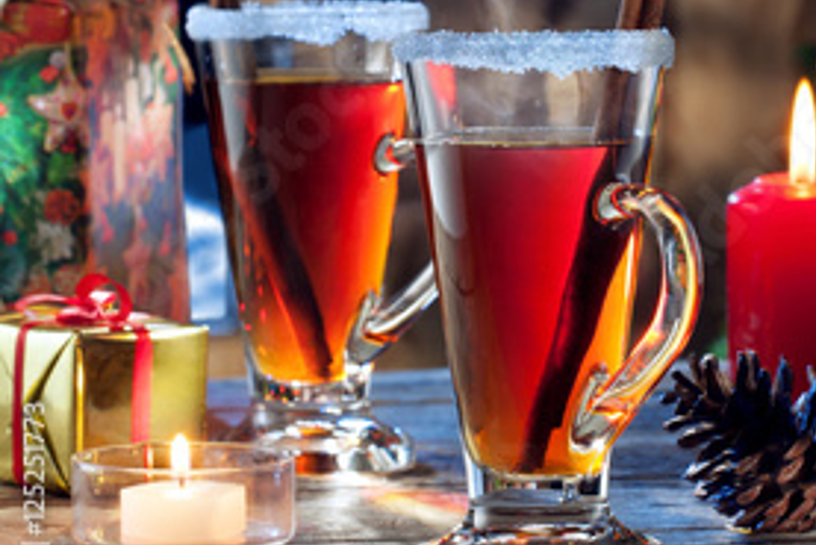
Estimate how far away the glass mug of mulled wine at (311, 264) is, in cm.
115.6
